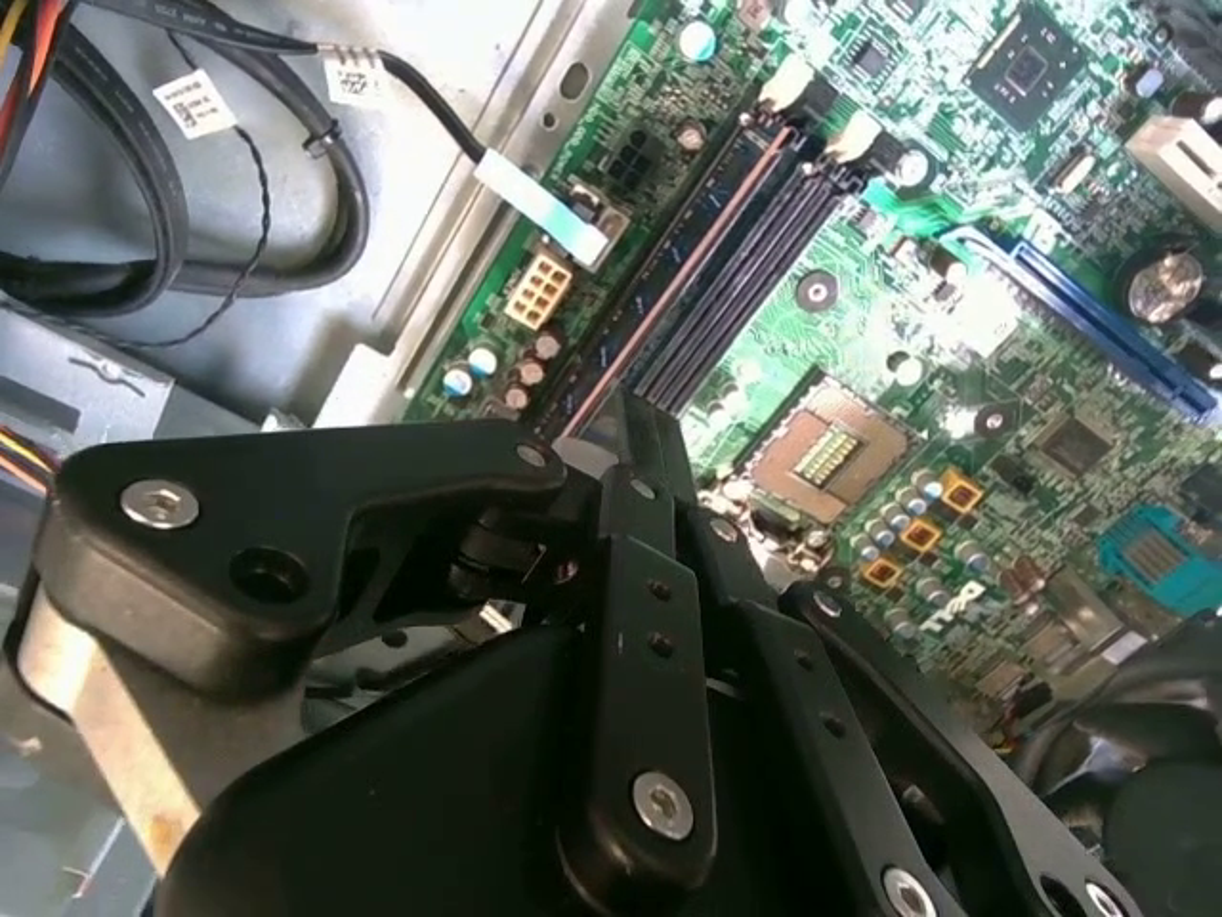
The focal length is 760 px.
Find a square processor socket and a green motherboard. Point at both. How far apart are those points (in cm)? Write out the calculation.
Square processor socket: at (833, 447), depth: about 23.6 cm
Green motherboard: at (986, 459), depth: about 24.2 cm
Offset in the image plane: about 5.1 cm
Depth offset = 24.2 - 23.6 = 0.6 cm
Distance = sqrt(offset in the image plane^2 + depth offset^2) = sqrt(5.1^2 + 0.6^2) = 5.1 cm
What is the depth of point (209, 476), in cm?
7.6
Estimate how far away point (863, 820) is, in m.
0.070
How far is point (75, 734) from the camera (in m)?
0.070
